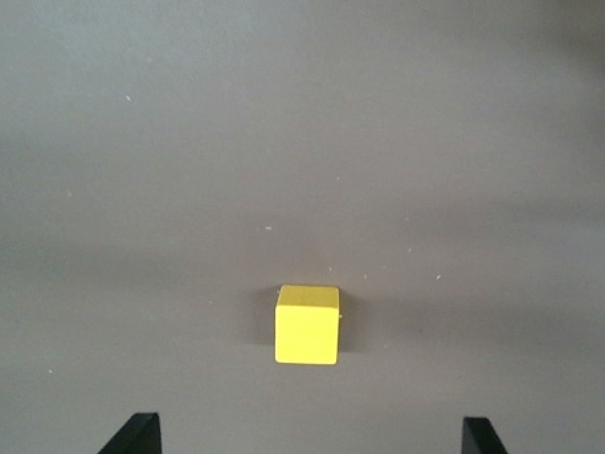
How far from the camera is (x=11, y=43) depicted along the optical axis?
0.42 m

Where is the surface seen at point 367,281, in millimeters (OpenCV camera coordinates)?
(57, 47, 441)

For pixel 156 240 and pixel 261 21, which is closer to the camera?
pixel 261 21

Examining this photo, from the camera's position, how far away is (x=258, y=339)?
18.24 inches

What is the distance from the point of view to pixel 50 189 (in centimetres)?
44.6

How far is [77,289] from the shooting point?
1.529ft

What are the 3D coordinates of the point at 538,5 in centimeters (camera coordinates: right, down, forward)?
(17.8, -16.8, 37.6)

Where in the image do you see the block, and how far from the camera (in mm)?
[307, 322], 402 mm

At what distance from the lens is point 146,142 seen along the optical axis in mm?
429

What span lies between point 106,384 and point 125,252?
133 millimetres

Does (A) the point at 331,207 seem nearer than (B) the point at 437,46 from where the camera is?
No

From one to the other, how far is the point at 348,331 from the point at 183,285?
0.15 m

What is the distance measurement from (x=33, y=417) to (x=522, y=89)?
0.53m

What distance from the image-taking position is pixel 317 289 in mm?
442

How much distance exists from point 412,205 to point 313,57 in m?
0.14

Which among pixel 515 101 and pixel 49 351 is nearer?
pixel 515 101

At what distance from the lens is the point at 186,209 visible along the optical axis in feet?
1.44

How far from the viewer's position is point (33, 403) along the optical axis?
1.637 feet
